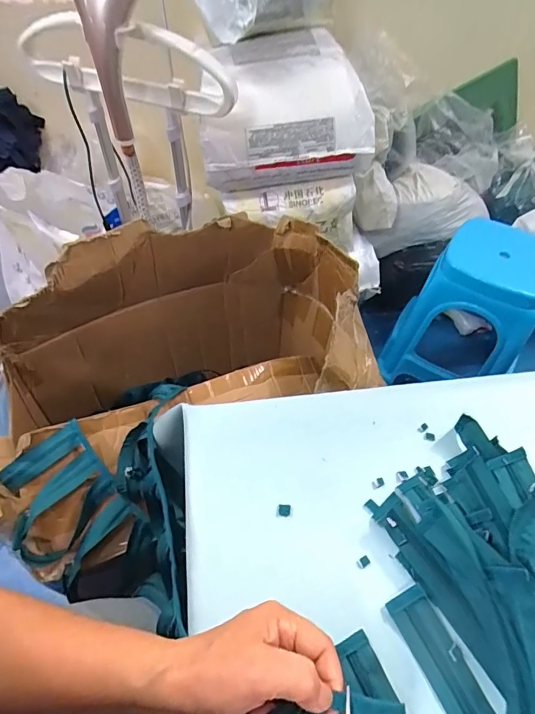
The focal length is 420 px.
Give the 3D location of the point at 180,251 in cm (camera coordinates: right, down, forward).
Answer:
(-16.2, -19.7, 78.8)

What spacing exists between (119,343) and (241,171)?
18.19 inches

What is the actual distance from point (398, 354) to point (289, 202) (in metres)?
0.57

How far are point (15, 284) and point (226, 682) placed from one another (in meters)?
1.19

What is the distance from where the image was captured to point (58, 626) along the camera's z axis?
27.3 centimetres

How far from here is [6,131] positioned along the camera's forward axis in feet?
3.44

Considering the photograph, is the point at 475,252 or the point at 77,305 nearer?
the point at 77,305

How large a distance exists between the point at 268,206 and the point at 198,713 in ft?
3.12

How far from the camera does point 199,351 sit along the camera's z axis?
1.01 m

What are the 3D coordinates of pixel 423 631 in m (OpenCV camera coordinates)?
(0.121, 0.212, 0.327)

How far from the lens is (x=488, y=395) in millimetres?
474

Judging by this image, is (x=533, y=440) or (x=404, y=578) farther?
(x=533, y=440)

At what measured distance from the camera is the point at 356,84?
2.987 feet

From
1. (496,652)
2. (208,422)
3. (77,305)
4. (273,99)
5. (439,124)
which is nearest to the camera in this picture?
(496,652)

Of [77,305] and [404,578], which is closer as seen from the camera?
[404,578]

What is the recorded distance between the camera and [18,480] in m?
0.55

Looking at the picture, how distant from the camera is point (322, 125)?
89.3 cm

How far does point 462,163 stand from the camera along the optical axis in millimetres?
1247

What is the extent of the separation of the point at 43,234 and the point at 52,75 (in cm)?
31.1

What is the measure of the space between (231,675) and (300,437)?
0.723ft

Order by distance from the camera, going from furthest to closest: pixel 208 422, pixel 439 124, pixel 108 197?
1. pixel 439 124
2. pixel 108 197
3. pixel 208 422

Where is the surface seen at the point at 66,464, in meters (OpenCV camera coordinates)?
(-0.271, 0.145, 0.568)

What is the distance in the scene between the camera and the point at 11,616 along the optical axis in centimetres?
27.1
